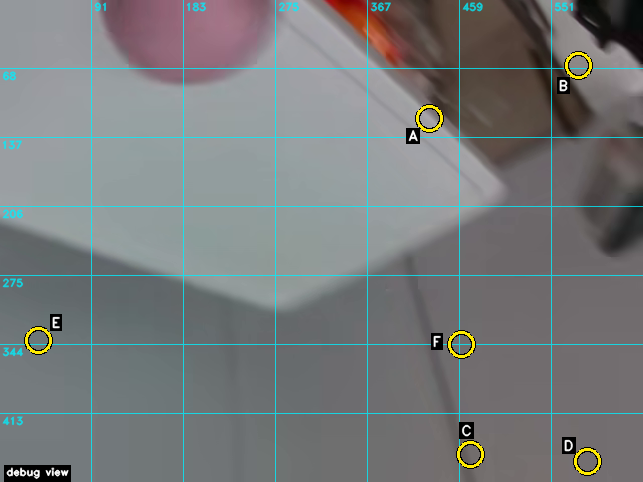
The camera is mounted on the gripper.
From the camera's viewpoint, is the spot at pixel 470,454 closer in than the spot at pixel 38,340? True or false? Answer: False
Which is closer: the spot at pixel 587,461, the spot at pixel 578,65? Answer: spot at pixel 578,65
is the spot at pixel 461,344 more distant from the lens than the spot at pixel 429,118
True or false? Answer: True
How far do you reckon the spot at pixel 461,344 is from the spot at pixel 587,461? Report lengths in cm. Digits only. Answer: 23.6
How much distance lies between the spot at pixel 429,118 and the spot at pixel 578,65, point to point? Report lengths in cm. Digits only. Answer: 28.5
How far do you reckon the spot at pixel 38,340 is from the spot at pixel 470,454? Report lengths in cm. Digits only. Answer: 52.7
